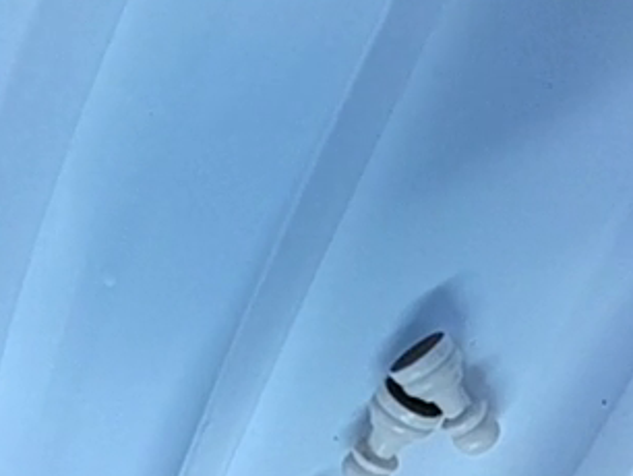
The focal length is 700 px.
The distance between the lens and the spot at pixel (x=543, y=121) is 148 mm.
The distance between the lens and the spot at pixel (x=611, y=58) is 142 mm.
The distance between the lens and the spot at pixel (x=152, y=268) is 182 mm.
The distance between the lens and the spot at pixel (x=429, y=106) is 156 mm.
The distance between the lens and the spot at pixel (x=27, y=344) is 198 mm.
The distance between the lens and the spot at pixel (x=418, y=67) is 155 mm.
